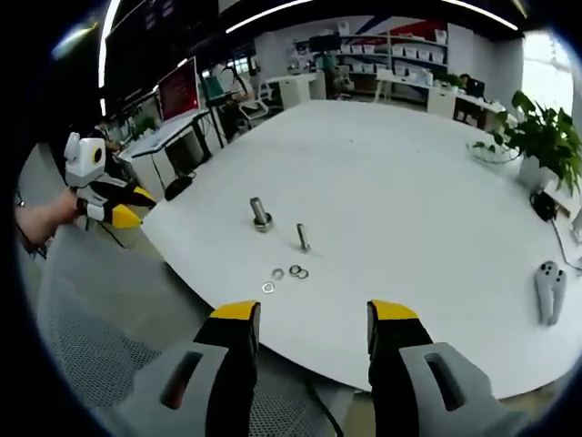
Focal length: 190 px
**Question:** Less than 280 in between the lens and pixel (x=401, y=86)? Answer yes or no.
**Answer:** yes

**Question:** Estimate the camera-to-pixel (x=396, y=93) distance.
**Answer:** 146.5 in

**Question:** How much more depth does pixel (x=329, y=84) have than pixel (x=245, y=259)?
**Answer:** 116.0 in

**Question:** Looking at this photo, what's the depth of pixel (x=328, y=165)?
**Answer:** 19.1 in

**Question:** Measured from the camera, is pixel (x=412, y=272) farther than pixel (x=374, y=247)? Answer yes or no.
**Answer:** no

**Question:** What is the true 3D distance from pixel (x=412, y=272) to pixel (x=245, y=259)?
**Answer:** 10.8 in

